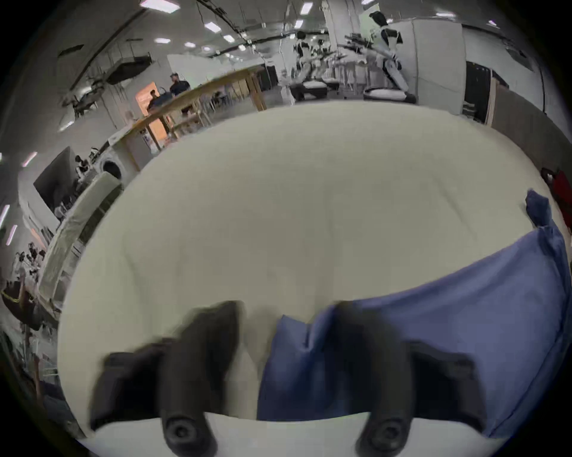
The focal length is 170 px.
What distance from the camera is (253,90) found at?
1058 millimetres

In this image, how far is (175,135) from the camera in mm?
2057
